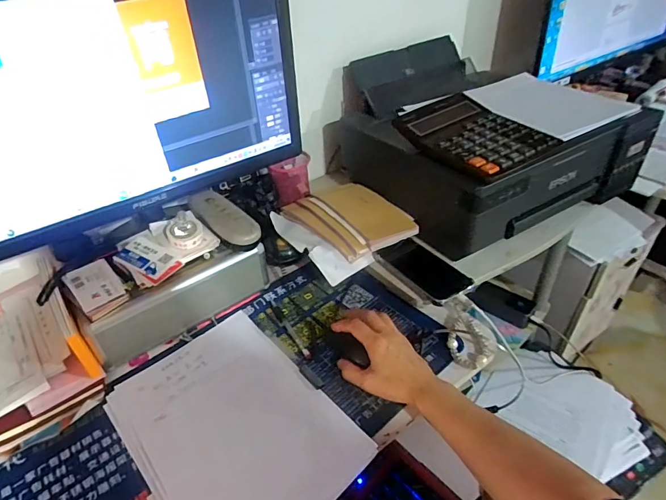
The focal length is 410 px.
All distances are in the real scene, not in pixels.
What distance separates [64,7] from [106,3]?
0.042m

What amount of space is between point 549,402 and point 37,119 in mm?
1040

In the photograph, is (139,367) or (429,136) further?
(429,136)

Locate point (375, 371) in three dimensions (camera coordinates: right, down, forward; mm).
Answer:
(49, 148, 514)

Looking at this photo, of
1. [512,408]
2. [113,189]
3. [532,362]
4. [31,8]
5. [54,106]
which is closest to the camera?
[31,8]

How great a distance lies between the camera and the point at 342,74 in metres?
0.868

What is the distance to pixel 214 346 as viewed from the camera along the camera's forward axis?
605 millimetres

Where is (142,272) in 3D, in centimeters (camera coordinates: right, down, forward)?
(-27.5, 3.2, 57.1)

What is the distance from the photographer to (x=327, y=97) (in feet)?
2.863

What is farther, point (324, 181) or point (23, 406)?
point (324, 181)

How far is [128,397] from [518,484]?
46.7 cm

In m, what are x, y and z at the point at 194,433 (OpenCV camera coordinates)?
(-0.172, 0.226, 0.497)

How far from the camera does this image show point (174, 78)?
1.690 ft

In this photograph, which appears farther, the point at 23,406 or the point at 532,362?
the point at 532,362

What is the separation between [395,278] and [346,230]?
11.7cm

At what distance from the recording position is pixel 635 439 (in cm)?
88.3

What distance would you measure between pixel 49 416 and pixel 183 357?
0.179 metres

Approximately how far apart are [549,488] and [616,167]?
61.3cm

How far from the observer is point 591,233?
1.142 meters

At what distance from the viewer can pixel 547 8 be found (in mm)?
1012

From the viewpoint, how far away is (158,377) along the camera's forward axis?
56.5cm

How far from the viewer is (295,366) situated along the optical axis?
56.7 cm

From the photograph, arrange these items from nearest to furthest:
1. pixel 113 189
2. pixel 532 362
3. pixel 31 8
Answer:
pixel 31 8 < pixel 113 189 < pixel 532 362
